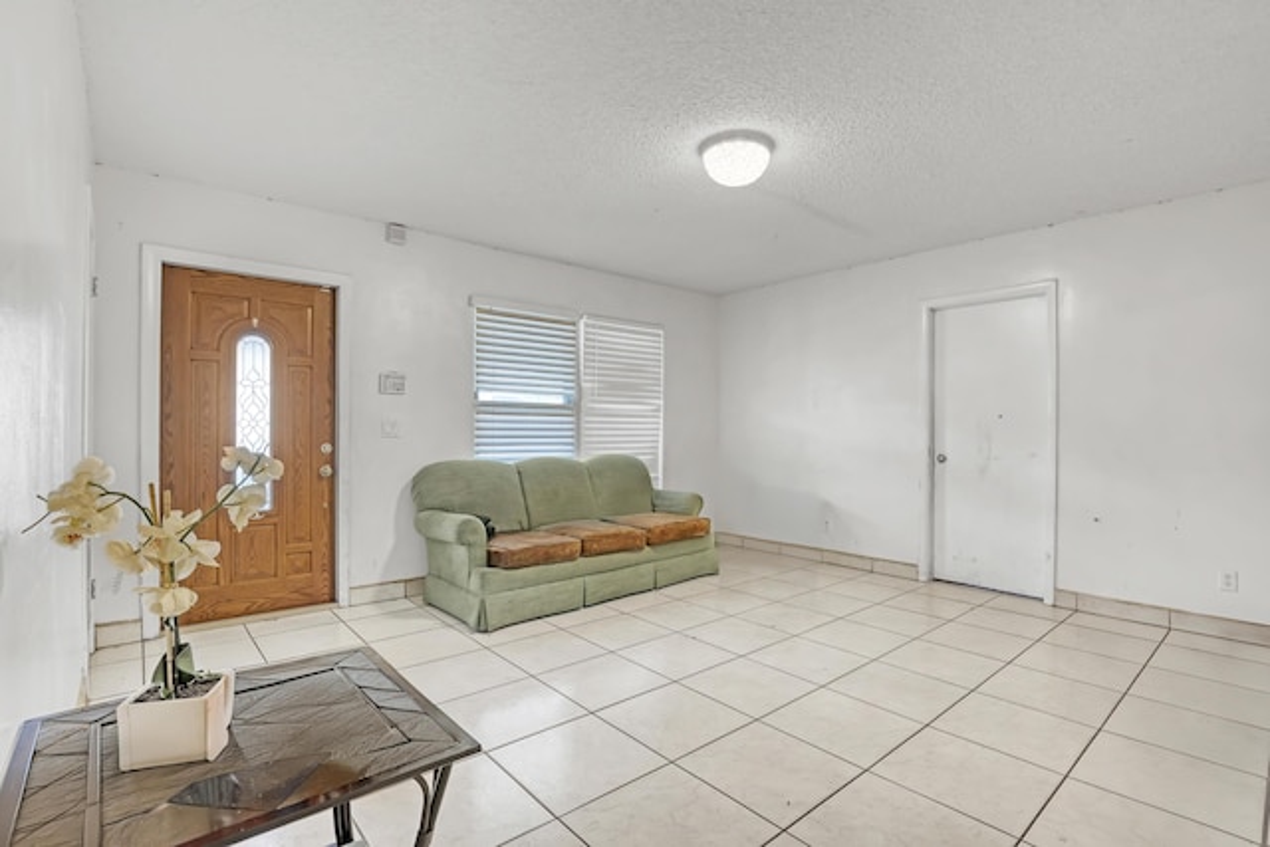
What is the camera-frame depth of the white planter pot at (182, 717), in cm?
103.6
